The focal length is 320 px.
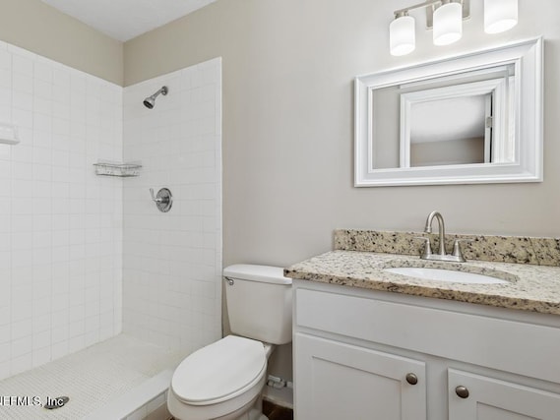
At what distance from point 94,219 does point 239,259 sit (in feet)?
3.75

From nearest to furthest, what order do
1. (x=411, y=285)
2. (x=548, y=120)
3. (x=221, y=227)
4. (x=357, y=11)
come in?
(x=411, y=285)
(x=548, y=120)
(x=357, y=11)
(x=221, y=227)

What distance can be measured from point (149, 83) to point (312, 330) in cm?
204

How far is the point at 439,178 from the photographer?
54.7 inches

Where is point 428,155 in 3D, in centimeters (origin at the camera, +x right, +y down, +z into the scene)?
(65, -24, 143)

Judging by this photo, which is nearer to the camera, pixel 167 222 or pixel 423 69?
pixel 423 69

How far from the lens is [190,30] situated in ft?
6.80

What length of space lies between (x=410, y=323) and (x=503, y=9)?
3.87 ft

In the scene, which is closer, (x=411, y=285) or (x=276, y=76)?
(x=411, y=285)

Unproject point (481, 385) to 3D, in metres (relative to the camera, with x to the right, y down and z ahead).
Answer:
(0.52, 0.46, 0.86)

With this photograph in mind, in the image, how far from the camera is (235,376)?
4.19 feet

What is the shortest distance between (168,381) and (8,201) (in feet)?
4.48

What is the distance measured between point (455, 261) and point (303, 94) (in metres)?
1.06

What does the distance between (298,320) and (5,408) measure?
62.5 inches

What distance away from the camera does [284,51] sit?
1.74 meters

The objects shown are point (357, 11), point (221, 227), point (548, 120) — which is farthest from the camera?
point (221, 227)

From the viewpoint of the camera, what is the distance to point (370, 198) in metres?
1.54

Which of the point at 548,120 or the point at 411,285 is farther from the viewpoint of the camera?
the point at 548,120

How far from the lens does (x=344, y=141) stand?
1584 millimetres

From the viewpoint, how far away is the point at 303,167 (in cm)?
169

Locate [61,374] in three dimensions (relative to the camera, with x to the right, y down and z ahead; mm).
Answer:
(-1291, 970, 1843)

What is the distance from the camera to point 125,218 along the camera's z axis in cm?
237

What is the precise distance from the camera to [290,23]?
5.63ft
